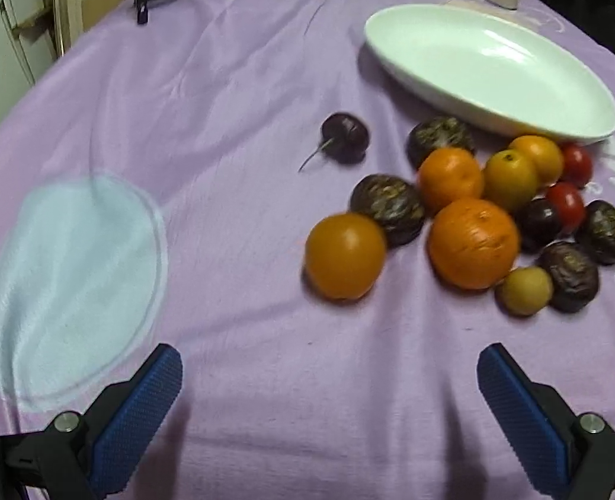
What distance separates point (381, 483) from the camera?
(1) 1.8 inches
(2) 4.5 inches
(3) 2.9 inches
(2)
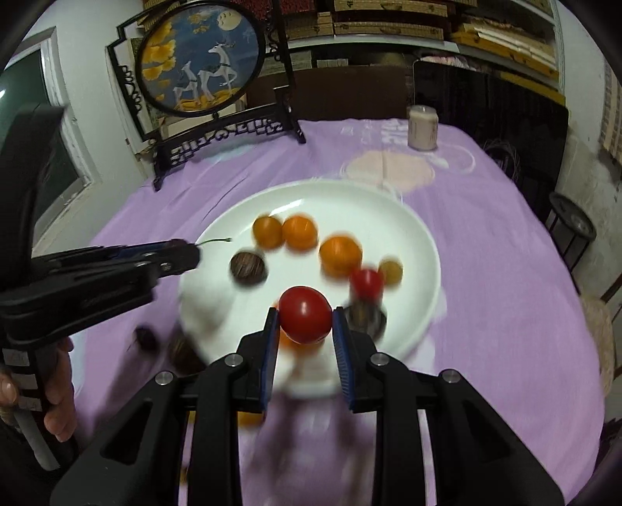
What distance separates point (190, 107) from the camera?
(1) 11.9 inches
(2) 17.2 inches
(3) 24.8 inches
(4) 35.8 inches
(2)
